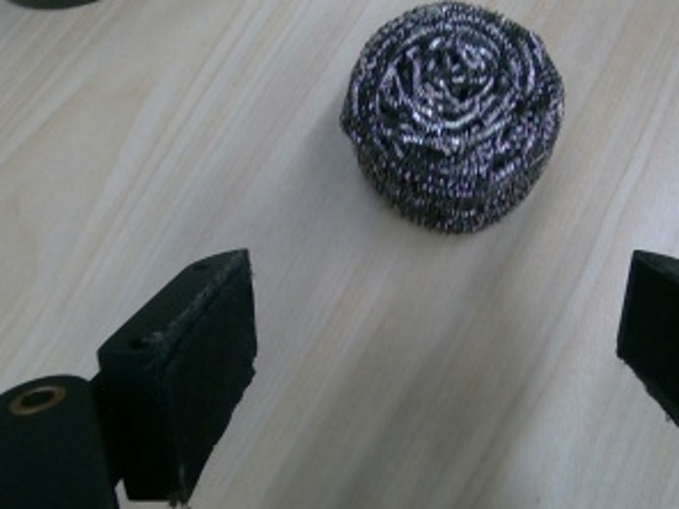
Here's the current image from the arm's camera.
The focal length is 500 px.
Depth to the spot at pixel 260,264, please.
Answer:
15.8 centimetres.
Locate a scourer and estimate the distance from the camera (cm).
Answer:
455,113, 11.9 centimetres
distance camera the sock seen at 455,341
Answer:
No sock in view, so I can't say.
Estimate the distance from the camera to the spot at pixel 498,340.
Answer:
14.4 centimetres.
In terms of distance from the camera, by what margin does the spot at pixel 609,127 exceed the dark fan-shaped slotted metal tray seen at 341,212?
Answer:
I don't see any dark fan-shaped slotted metal tray in this image.
